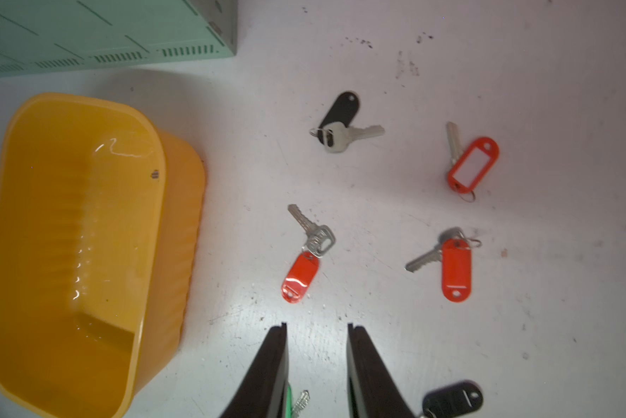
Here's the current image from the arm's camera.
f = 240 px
From the black-tagged key at column 459, row 399, is the gripper toward the left or right edge of the image?
Left

Is the red tag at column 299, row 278 or the orange-tagged key at column 478, row 159 located closer to the gripper's fingertips?
The red tag

in the photo, does the black-tagged key at column 459, row 399 have to go down or up to get to the red tag?
Up

